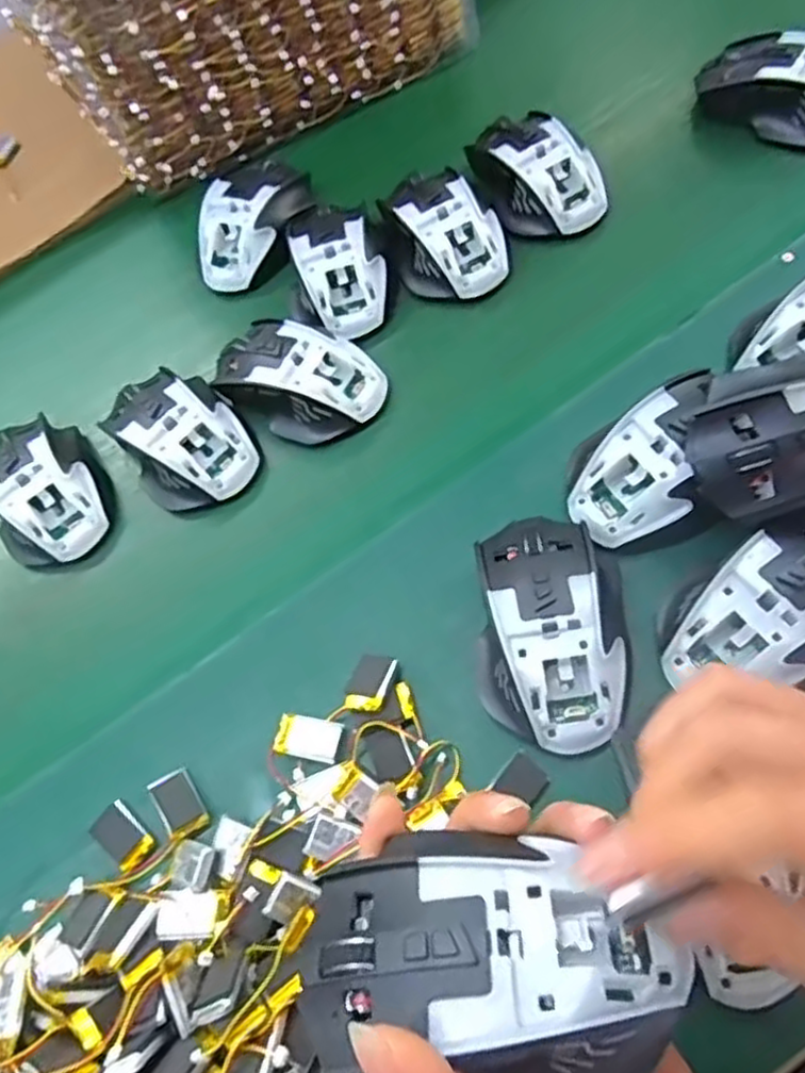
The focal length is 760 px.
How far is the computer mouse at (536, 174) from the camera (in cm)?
52.5
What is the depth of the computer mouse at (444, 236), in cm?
51.5
